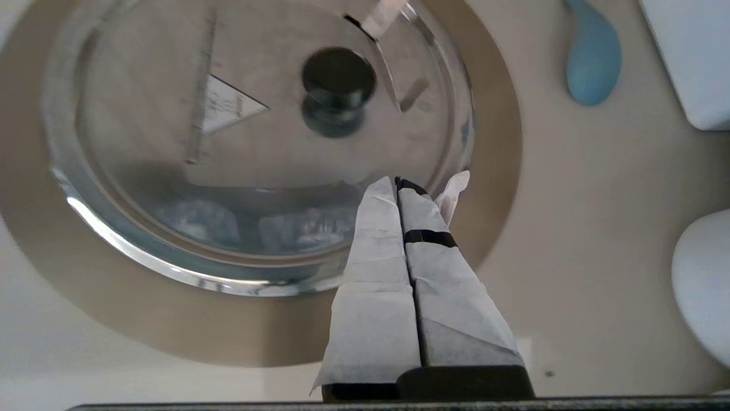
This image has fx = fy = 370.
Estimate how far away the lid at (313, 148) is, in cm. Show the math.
True span ≈ 23.5 cm
Endpoints: (48, 148), (473, 148)
Span in pixels = 473 - 48 = 425 px
Distance = focal length × true span / span in pixels = 370 × 23.5 / 425 = 20.5 cm
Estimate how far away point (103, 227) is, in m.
0.180
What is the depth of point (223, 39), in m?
0.231
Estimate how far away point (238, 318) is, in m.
0.178
